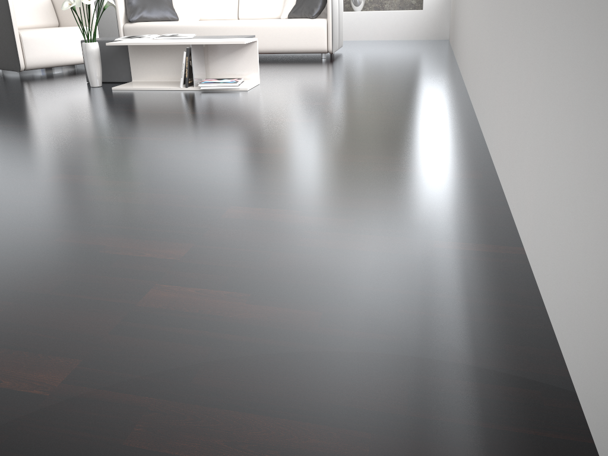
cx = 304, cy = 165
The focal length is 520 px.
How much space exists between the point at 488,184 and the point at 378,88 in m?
1.86

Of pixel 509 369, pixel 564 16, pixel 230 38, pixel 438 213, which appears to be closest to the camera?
pixel 509 369

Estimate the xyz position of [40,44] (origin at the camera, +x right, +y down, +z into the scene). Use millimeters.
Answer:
(-2214, -1010, 4386)

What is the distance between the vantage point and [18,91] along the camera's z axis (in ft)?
12.0

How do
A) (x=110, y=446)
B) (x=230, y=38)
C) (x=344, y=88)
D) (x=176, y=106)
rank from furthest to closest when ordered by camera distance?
(x=230, y=38), (x=344, y=88), (x=176, y=106), (x=110, y=446)

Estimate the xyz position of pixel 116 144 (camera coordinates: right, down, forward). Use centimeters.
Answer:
(-78, -9, 218)

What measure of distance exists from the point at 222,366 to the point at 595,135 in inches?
25.7

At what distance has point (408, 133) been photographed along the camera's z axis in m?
2.23

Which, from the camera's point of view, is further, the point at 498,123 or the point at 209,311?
the point at 498,123

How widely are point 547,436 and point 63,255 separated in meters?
1.04

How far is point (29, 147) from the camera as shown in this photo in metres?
2.17

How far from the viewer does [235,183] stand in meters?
1.67

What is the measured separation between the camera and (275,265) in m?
1.14

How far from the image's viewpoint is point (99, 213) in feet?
4.78

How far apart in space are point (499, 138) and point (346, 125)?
844 millimetres

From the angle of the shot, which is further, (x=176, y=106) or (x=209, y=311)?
(x=176, y=106)

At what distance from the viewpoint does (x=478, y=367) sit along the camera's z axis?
2.66 ft

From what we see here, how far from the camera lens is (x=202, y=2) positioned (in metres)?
5.74

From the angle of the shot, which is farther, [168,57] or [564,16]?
[168,57]

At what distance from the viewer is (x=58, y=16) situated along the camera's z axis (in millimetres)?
5045

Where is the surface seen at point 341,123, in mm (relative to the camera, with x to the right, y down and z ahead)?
(176, -197, 2443)

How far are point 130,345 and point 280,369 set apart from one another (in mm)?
268

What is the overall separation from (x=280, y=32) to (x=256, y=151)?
10.8ft
